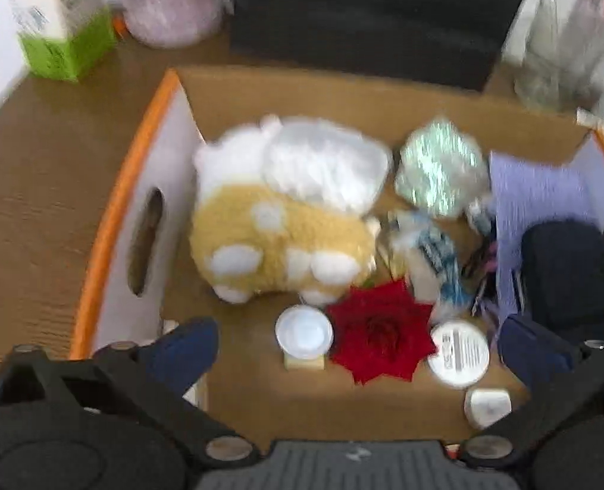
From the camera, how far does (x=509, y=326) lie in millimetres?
129

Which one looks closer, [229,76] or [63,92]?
[229,76]

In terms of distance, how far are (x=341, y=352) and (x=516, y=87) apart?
1.168 ft

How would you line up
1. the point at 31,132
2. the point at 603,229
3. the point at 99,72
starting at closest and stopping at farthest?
the point at 603,229 → the point at 31,132 → the point at 99,72

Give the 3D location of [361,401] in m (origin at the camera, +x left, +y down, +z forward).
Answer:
(-0.031, 0.087, 0.236)

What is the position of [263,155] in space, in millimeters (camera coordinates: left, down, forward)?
(23, -52, 257)

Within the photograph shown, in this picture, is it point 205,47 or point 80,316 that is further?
point 205,47

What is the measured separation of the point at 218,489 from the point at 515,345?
104 millimetres

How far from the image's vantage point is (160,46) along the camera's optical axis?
40.5cm

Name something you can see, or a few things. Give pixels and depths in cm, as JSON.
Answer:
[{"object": "yellow-and-white plush toy", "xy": [276, 240], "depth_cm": 23.3}, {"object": "printed label", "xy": [459, 353], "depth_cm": 24.8}, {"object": "crumpled greenish shiny wrapper ball", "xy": [441, 165], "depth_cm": 28.1}, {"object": "red fabric rose", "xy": [379, 332], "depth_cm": 23.7}, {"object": "orange-edged cardboard box", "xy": [126, 192], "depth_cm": 22.3}, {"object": "small white round lidded jar", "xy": [303, 332], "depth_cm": 23.4}]

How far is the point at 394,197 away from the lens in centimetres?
29.3

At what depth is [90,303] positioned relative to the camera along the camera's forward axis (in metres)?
0.184

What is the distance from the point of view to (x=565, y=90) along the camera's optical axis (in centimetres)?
38.3

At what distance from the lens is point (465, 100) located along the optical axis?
11.35 inches

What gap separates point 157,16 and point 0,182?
8.51 inches

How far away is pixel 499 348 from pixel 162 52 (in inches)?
16.07

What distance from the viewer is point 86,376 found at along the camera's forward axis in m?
0.088

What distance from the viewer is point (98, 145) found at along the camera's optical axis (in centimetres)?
32.9
